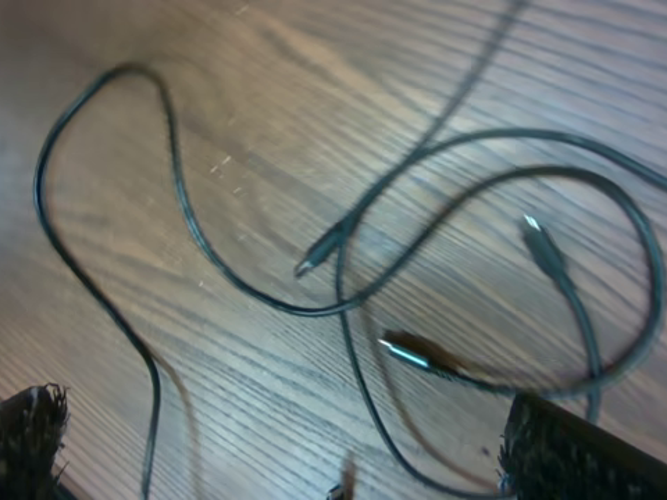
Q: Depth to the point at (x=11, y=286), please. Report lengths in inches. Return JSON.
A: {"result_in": 12.8}
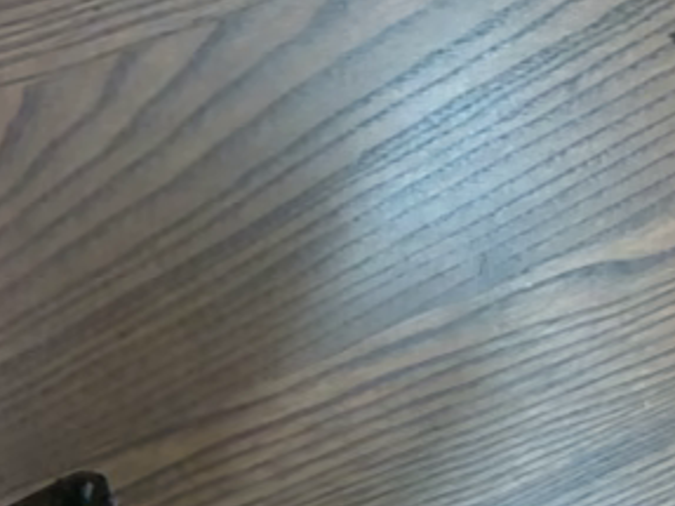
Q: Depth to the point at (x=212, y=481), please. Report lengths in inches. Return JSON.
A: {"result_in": 10.9}
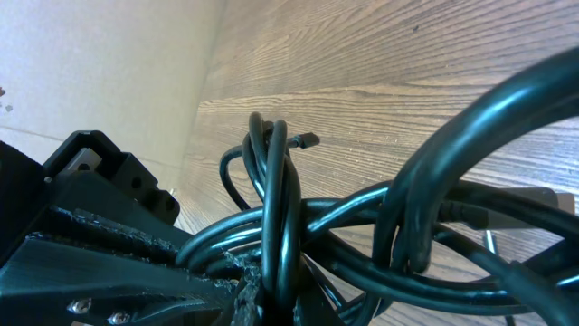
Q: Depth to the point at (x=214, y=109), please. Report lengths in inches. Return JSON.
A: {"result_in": 32.3}
